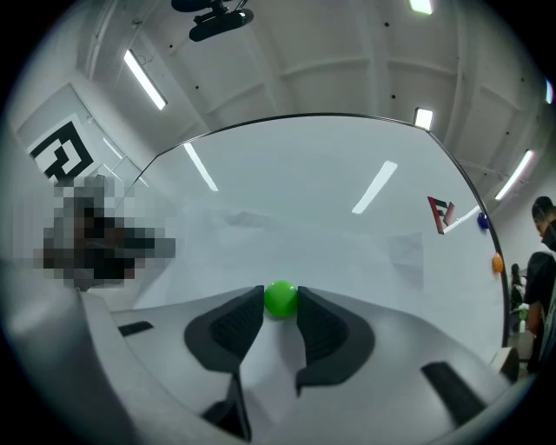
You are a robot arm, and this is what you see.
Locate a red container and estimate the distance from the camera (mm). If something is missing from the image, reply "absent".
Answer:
absent
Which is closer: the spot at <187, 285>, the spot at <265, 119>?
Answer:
spot at <187, 285>
